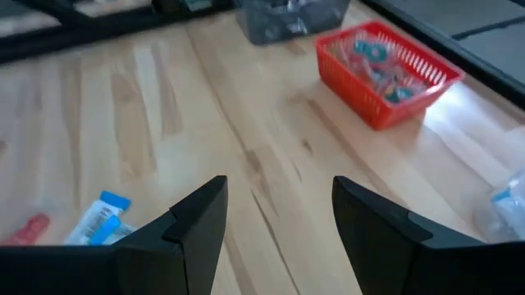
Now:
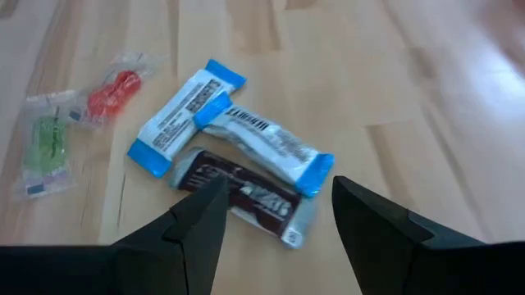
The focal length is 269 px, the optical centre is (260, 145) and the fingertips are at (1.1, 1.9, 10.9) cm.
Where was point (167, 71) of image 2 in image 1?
[70, 207]
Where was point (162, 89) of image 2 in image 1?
[67, 222]
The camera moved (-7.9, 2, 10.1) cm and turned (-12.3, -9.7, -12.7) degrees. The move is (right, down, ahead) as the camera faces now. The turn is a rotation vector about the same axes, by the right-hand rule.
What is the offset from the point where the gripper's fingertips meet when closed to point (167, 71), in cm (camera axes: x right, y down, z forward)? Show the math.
Match in image 1: (70, 207)
Lens distortion: small
Without the rotation = (70, 207) rotated by (12.3, 9.7, 12.7) degrees = (131, 112)
Parallax in y = 112 − 71 = 41 px
Pixels from centre = 112 − 145 = -33 px
Depth = (focal length × move down − pixels from centre × move ahead) / parallax = (269 × 2 − (-33) × 10.1) / 41 = (538 − (-333.3)) / 41 = 871.3 / 41 = 21.3 cm
Right of the camera = (x − centre x) × depth / focal length = (167 − 260) × 21.3 / 269 = -7.4 cm
Down from the camera = (y − centre y) × depth / focal length = (71 − 145) × 21.3 / 269 = -5.9 cm
From the fingertips = (right, down, depth) − fingertips = (-7.4, -5.9, 21.3) − (1.1, 1.9, 10.9) = (-8.5, -7.8, 10.4) cm
If I closed now, would that point be between the fingertips? no
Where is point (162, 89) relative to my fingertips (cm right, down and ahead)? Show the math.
Match in image 1: (67, 222)
Lens distortion: small, but the shift is too small to rely on once the turn is undone
Estimated depth ≈ 20.7 cm
Right of the camera = (x − centre x) × depth / focal length = (162 − 260) × 20.7 / 269 = -7.5 cm
Down from the camera = (y − centre y) × depth / focal length = (89 − 145) × 20.7 / 269 = -4.3 cm
From the fingertips = (right, down, depth) − fingertips = (-7.5, -4.3, 20.7) − (1.1, 1.9, 10.9) = (-8.6, -6.2, 9.8) cm
If I closed now, would that point be between the fingertips? no
